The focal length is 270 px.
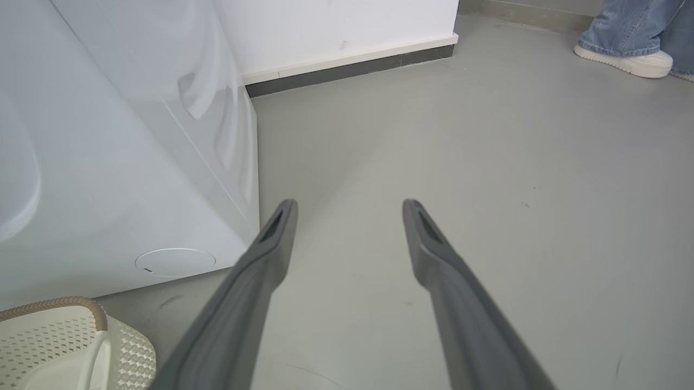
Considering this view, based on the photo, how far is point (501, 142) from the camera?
0.63 m

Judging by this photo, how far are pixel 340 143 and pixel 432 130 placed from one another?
236mm

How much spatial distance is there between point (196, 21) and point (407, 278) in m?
0.57

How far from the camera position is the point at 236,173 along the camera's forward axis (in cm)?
47.2

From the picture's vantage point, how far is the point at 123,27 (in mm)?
233

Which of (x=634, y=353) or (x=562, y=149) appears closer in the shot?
(x=634, y=353)

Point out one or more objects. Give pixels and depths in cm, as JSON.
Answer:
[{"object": "dark skirting", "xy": [352, 67], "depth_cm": 85.7}]

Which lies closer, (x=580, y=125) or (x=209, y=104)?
(x=209, y=104)

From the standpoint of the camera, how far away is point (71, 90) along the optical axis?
197 mm

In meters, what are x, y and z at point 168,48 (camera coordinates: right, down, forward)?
(-0.212, -0.173, 0.317)

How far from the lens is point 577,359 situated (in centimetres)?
36.4

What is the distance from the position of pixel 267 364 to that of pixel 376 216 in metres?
0.31

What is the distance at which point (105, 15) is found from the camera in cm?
20.9

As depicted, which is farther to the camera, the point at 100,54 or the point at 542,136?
the point at 542,136

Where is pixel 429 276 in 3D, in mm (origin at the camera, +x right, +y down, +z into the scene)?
(26, 27, 85)

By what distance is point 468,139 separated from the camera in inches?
25.55

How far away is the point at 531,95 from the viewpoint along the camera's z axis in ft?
2.40

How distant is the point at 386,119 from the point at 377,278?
17.18 inches
